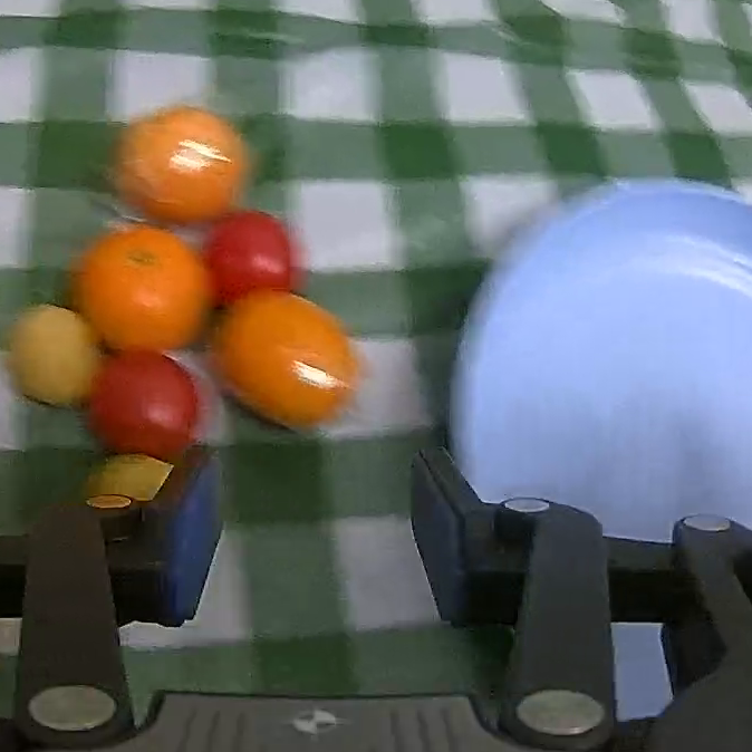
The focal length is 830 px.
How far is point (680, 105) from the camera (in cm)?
33.3
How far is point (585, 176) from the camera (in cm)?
29.9
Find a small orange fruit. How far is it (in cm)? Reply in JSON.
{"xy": [142, 289], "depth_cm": 22.7}
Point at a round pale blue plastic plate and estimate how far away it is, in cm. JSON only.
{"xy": [644, 345], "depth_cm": 26.3}
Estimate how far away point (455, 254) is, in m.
0.277
